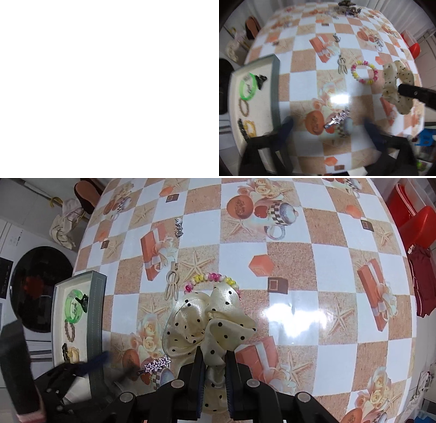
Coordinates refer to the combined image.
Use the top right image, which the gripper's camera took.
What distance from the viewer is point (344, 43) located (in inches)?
7.66

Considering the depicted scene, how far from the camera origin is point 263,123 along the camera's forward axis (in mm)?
143

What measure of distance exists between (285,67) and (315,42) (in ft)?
0.330

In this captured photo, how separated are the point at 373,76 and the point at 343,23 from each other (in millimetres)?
210

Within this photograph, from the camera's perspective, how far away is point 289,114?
0.157 meters

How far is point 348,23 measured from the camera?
0.703ft

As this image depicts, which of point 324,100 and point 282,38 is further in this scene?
point 282,38

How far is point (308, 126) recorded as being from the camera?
156 millimetres

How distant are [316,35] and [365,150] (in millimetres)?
327

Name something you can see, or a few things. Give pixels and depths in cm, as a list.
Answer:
- tray [275, 86]: 15.3 cm
- silver star clip [339, 118]: 16.1 cm

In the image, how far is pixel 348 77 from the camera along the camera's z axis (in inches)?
6.96

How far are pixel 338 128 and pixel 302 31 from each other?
0.932 ft

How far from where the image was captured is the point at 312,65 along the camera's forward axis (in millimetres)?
178

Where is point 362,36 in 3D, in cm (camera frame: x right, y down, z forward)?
(10.6, -17.5, 20.4)

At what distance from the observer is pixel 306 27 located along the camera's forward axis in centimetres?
20.3

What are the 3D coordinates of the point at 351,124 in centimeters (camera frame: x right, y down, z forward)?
(4.8, 6.6, 15.9)

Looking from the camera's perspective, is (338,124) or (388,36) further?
(388,36)
